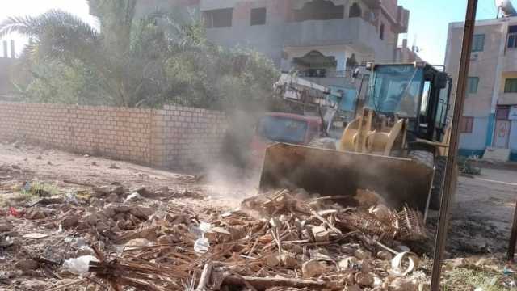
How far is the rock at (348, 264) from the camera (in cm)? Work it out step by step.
Endpoints: (337, 264), (357, 262)
Real size ≈ 19.5 cm
Size in pixels = √((357 − 337)² + (264 − 262)²) = 20 px
Focal length ≈ 380 px
Depth = focal length × real size / size in pixels = 380 × 19.5 / 20 = 370.5 cm
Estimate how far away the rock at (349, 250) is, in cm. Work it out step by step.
Endpoints: (340, 249), (356, 249)
Real size ≈ 18.9 cm
Size in pixels = 356 − 340 = 16 px
Depth = focal length × real size / size in pixels = 380 × 18.9 / 16 = 448.9 cm
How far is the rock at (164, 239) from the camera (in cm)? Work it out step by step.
Endpoints: (156, 240), (175, 240)
Real size ≈ 19.5 cm
Size in pixels = 175 − 156 = 19 px
Depth = focal length × real size / size in pixels = 380 × 19.5 / 19 = 390.0 cm
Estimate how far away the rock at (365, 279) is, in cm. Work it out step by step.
Endpoints: (355, 279), (373, 279)
Real size ≈ 16.1 cm
Size in pixels = 373 − 355 = 18 px
Depth = focal length × real size / size in pixels = 380 × 16.1 / 18 = 339.9 cm
